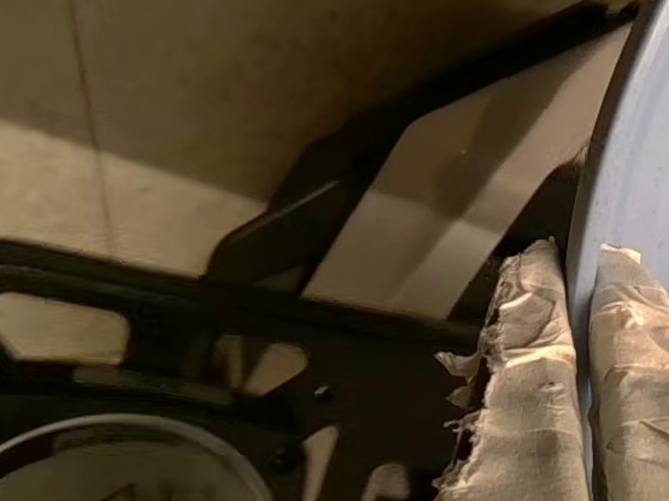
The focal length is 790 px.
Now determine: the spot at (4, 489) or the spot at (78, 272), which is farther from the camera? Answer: spot at (78, 272)
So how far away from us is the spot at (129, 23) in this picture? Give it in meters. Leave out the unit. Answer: 0.633
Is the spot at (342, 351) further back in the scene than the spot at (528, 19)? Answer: nope
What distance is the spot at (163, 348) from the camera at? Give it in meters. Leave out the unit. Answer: 0.237
